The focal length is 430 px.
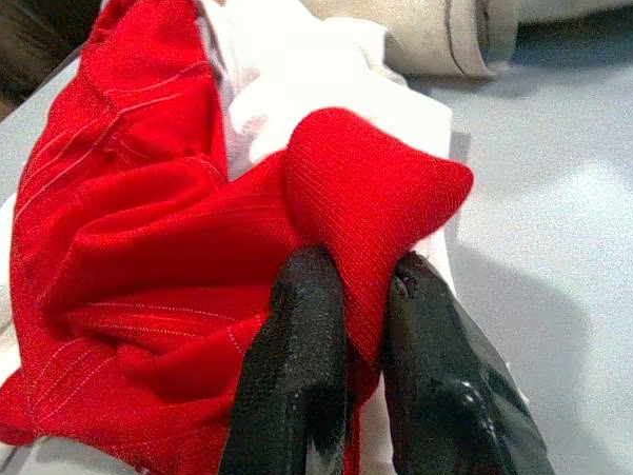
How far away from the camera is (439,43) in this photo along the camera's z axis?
0.546ft

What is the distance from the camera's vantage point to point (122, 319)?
136 millimetres

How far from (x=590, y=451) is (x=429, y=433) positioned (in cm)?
6.1

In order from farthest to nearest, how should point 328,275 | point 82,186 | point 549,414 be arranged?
point 82,186 > point 549,414 > point 328,275

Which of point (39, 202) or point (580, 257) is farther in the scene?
point (39, 202)

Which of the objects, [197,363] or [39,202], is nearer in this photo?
[197,363]

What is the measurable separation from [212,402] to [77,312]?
0.066 m

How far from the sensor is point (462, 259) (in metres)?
0.133

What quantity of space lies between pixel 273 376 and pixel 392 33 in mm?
157

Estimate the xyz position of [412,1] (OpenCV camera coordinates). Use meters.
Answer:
(0.036, -0.089, 0.160)

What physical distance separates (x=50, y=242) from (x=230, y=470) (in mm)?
136

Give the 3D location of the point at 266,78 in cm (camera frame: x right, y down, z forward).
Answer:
(-1.9, -6.0, 16.2)

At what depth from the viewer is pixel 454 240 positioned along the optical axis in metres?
0.138

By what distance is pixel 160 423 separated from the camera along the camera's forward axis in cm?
12.0

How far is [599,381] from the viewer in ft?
0.337

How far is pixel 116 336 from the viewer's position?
0.457ft

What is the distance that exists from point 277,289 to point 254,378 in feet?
0.050

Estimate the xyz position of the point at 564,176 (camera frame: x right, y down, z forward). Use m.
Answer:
(0.078, -0.019, 0.134)

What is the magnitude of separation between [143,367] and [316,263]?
0.081 metres

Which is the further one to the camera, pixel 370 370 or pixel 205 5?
pixel 205 5

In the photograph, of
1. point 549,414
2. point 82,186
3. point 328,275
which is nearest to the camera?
point 328,275

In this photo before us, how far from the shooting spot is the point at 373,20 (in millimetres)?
176

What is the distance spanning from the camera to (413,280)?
0.236ft
